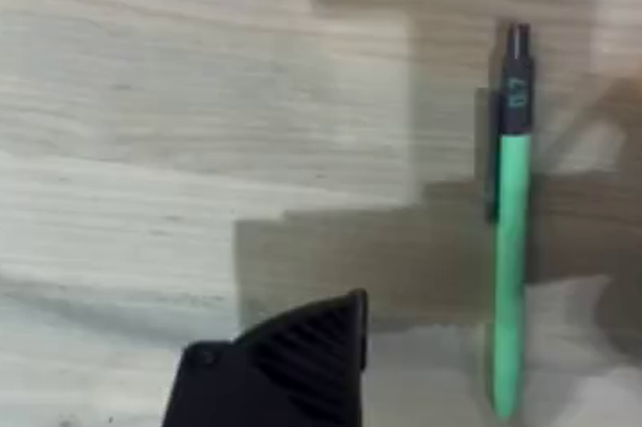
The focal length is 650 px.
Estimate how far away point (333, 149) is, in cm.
22.3
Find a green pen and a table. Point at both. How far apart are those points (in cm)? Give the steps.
Green pen: pixel (510, 258), depth ≈ 23.5 cm
Table: pixel (70, 220), depth ≈ 22.7 cm
Offset in the image plane ≈ 15.5 cm
Depth offset = 23.5 - 22.7 = 0.8 cm
Distance = √(offset in the image plane² + depth offset²) = √(15.5² + 0.8²) = 15.5 cm
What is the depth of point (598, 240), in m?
0.241
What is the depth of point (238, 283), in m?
0.239
